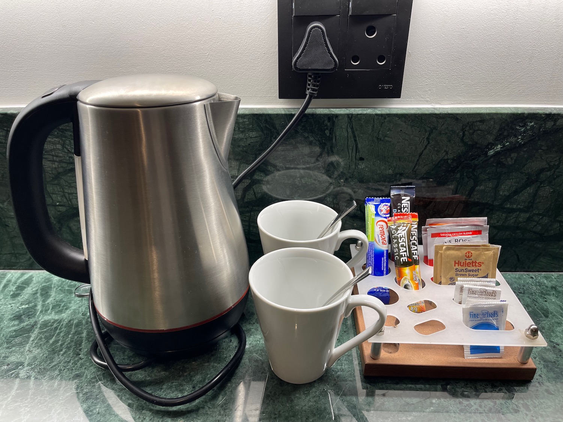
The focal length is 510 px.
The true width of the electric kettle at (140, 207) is 233mm.
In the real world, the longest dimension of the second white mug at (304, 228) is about 119mm.
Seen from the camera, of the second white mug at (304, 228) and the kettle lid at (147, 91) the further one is the second white mug.
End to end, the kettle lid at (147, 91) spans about 105mm.
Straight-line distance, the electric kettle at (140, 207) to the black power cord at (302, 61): 215mm.
